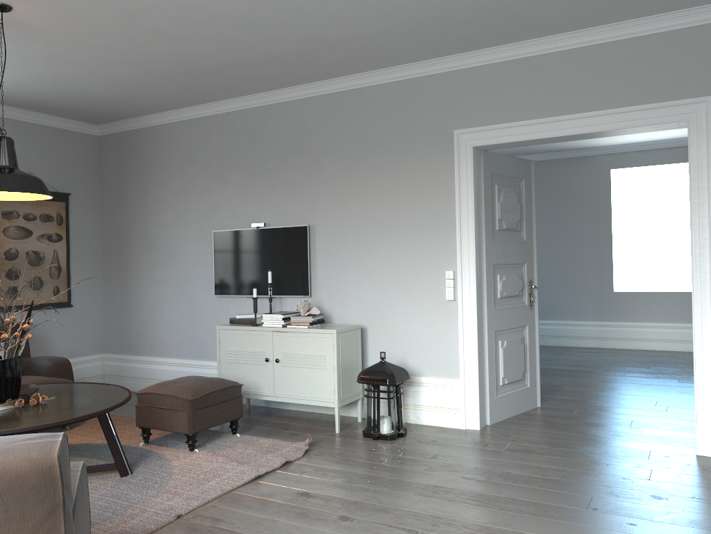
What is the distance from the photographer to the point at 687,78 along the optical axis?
3.83 m

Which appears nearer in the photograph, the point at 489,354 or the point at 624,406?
the point at 489,354

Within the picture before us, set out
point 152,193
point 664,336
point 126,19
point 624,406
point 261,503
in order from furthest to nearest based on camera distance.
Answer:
point 664,336 > point 152,193 > point 624,406 > point 126,19 > point 261,503

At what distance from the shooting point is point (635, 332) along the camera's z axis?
8.22 metres

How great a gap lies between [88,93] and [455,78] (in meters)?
3.09

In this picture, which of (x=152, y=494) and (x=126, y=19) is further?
(x=126, y=19)

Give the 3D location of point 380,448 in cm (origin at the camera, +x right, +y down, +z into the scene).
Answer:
(16, 124, 410)

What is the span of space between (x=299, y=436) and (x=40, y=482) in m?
2.99

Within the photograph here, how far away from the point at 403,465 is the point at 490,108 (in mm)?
2542

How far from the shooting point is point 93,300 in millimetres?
6409

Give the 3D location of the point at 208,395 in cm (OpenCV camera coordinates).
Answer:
(-98, 89, 413)

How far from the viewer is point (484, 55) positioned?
4.42m

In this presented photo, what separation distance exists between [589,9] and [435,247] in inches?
74.1

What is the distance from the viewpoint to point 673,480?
3.40 meters

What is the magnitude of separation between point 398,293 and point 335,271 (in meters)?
0.60

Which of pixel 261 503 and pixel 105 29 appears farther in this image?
pixel 105 29

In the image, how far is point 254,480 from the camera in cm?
356

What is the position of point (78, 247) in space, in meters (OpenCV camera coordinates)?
(-2.82, -0.15, 6.27)

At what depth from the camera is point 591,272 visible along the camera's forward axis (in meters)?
8.53

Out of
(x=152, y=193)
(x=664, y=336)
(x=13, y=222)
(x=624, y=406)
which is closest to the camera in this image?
(x=624, y=406)

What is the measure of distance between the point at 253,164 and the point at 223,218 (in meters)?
0.59

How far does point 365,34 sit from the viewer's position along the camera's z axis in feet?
13.3

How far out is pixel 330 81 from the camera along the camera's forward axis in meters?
5.02
